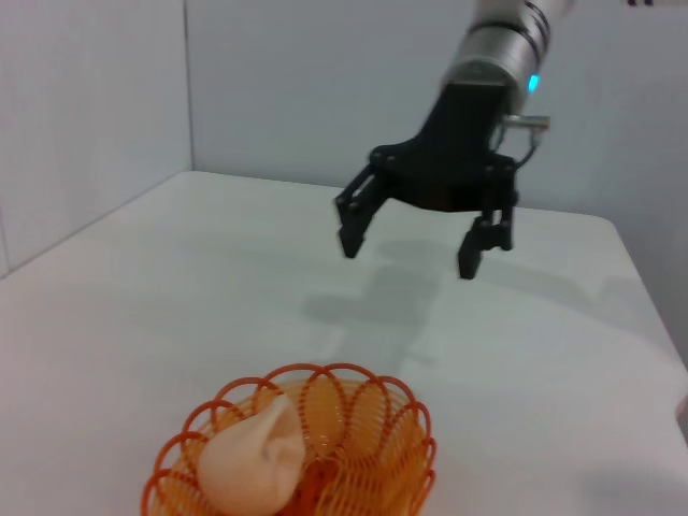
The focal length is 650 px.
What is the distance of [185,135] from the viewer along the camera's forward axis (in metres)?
0.898

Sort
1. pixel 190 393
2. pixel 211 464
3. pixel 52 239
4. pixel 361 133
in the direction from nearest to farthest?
1. pixel 211 464
2. pixel 190 393
3. pixel 52 239
4. pixel 361 133

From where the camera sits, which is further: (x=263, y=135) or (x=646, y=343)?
(x=263, y=135)

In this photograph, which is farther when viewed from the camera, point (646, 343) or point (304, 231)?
point (304, 231)

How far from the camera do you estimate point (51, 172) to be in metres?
0.637

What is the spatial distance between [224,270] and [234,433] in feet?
1.079

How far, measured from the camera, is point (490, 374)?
49.6cm

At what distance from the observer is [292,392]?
0.386 m

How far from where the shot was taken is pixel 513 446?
1.378 ft

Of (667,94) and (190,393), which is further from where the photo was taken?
(667,94)

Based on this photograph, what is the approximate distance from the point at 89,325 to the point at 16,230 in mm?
143

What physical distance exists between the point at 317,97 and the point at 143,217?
0.902 ft

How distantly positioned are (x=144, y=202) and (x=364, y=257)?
29.6 cm

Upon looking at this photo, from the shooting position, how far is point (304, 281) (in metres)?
0.625

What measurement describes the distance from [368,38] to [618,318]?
0.447m

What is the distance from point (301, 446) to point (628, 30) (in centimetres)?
64.5

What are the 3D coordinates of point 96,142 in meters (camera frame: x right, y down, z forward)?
(-0.255, -0.126, 0.700)

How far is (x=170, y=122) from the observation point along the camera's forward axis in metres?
0.850

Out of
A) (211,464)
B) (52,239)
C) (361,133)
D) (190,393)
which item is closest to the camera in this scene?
(211,464)

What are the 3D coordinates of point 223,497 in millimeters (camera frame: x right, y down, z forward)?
(-53, 111, 310)

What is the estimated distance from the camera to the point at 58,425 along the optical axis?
41.5 cm

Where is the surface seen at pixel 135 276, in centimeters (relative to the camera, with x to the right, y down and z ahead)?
(-18.8, 1.5, 61.5)

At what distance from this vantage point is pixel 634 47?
75.8 centimetres
